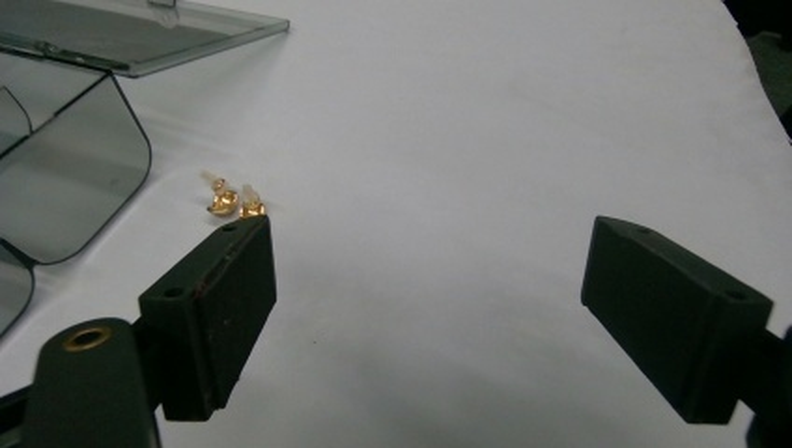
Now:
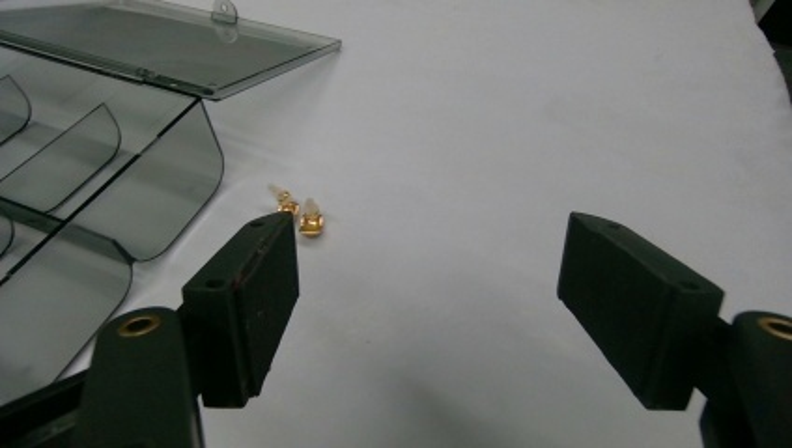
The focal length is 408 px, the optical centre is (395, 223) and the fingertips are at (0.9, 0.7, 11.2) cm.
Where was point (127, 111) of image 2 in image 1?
[36, 95]
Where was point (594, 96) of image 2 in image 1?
[564, 72]
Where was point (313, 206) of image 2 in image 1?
[252, 194]
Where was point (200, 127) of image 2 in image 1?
[117, 110]
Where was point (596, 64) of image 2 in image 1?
[564, 40]
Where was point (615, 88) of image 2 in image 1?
[584, 64]
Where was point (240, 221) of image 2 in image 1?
[171, 216]
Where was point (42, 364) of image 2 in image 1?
out of view
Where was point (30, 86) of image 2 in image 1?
out of view
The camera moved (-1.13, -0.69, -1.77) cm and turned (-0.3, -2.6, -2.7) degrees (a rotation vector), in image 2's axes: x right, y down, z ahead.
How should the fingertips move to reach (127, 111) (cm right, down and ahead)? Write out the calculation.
In image 1: (36, 95)
Lens distortion: small
With the camera's turn undone = (36, 95) rotated by (0.3, 2.6, 2.7) degrees = (73, 82)
Parallax in x = 73 − 127 = -54 px
Pixels from centre = 73 − 395 = -322 px
Depth = (focal length × move right − pixels from centre × move ahead) / parallax = (408 × (-1.13) − (-322) × (-1.77)) / (-54) = (-461.04 − 569.94) / (-54) = -1030.98 / (-54) = 19.1 cm
Right of the camera ≈ -12.7 cm
Down from the camera ≈ -5.3 cm
From the fingertips = (right, down, depth) − fingertips = (-12.7, -5.3, 19.1) − (0.9, 0.7, 11.2) = (-13.6, -6.0, 7.9) cm
Between the fingers? no
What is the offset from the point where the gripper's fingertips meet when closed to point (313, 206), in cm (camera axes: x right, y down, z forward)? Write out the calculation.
In image 1: (252, 194)
Lens distortion: small
With the camera's turn undone = (252, 194) rotated by (0.3, 2.6, 2.7) degrees = (274, 186)
Parallax in x = 274 − 313 = -39 px
Pixels from centre = 274 − 395 = -121 px
Depth = (focal length × move right − pixels from centre × move ahead) / parallax = (408 × (-1.13) − (-121) × (-1.77)) / (-39) = (-461.04 − 214.17) / (-39) = -675.21 / (-39) = 17.3 cm
Right of the camera = (x − centre x) × depth / focal length = (313 − 395) × 17.3 / 408 = -3.5 cm
Down from the camera = (y − centre y) × depth / focal length = (206 − 223) × 17.3 / 408 = -0.7 cm
From the fingertips = (right, down, depth) − fingertips = (-3.5, -0.7, 17.3) − (0.9, 0.7, 11.2) = (-4.4, -1.4, 6.1) cm
Between the fingers? no
